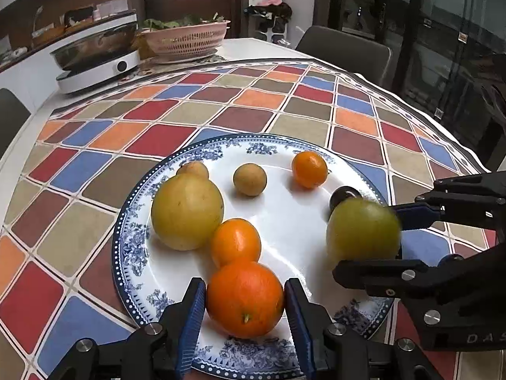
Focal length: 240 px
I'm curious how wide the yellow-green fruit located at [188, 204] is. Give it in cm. 4.3 centimeters.
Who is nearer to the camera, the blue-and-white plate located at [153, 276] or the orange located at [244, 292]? The orange.
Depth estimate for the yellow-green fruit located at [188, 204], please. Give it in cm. 13.7 centimeters.
